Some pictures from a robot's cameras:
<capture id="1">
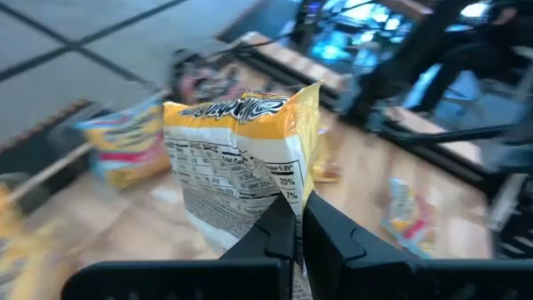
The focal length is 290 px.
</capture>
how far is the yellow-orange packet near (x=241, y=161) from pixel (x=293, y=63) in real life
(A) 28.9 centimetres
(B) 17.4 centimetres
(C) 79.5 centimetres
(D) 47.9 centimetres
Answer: C
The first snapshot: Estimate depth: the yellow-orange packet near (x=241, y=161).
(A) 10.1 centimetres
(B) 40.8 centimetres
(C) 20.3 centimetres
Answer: A
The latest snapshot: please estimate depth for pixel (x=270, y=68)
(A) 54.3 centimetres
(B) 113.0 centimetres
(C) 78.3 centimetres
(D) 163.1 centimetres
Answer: C
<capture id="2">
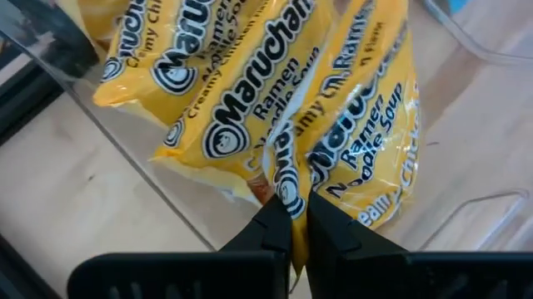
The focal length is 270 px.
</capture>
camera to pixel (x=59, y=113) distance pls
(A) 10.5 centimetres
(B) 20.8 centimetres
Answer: B
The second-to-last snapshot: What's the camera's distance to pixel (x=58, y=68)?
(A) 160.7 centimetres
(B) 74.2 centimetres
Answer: A
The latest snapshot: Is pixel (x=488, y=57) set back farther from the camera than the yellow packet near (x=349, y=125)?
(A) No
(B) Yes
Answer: B
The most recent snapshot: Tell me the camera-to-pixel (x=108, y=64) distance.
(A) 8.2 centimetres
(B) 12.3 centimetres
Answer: B
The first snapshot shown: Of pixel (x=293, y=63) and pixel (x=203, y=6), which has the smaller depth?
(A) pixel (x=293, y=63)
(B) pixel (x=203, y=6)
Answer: A
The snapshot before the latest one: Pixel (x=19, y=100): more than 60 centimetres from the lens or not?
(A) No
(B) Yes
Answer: B
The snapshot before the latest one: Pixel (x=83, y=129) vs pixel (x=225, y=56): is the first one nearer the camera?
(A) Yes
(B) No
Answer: A
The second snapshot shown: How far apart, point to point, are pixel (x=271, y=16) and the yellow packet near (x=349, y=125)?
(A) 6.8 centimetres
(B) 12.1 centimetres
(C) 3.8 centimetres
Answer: A
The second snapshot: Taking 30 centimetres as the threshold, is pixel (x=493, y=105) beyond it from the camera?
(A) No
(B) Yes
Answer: A
